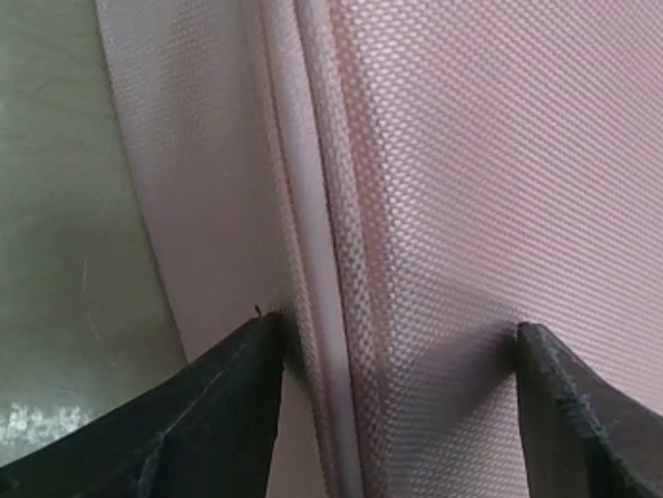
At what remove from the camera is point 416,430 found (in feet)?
0.42

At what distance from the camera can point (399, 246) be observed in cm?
12.1

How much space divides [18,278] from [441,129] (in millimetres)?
107

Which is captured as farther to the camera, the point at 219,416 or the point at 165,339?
the point at 165,339

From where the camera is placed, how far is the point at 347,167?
4.56 inches

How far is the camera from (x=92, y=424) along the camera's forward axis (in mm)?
99

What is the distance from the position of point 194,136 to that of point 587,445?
0.324 feet

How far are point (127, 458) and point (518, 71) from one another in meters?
0.09

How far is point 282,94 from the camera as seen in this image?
0.11 metres

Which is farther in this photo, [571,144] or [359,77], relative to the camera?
[571,144]

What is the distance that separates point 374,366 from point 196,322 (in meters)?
0.07

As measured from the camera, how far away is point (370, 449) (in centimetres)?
12.7

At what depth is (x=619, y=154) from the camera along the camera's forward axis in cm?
14.5

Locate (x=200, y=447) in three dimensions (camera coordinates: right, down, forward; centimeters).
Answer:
(-1.6, 2.5, 9.8)

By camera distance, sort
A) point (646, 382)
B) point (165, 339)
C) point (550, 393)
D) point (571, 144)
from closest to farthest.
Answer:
1. point (550, 393)
2. point (571, 144)
3. point (646, 382)
4. point (165, 339)

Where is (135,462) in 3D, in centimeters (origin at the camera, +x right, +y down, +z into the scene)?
(-2.0, 2.3, 8.4)

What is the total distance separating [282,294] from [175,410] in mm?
41

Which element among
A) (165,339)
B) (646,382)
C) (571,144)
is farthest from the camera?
(165,339)

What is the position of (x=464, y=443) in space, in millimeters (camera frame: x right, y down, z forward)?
(24, 35, 136)

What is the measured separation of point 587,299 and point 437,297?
1.56 inches

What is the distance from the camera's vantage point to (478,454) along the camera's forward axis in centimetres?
13.8

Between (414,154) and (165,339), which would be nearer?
(414,154)

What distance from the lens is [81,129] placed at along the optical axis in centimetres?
18.1
